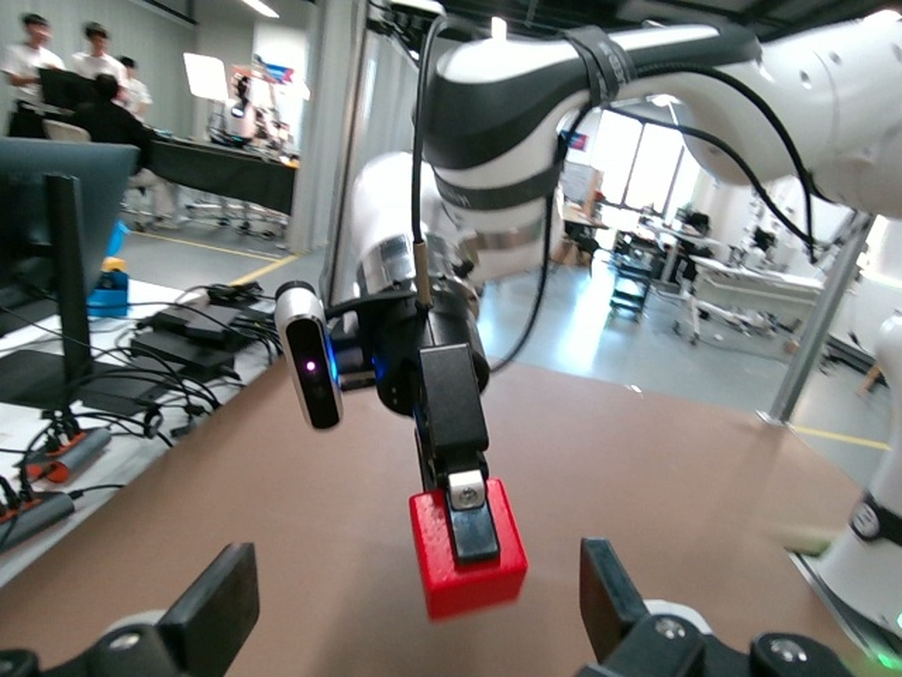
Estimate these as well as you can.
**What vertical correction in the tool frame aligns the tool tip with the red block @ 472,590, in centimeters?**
down: 8.7

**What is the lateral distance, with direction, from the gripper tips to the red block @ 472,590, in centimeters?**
right: 2.0

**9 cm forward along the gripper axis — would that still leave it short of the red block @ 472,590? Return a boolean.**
True

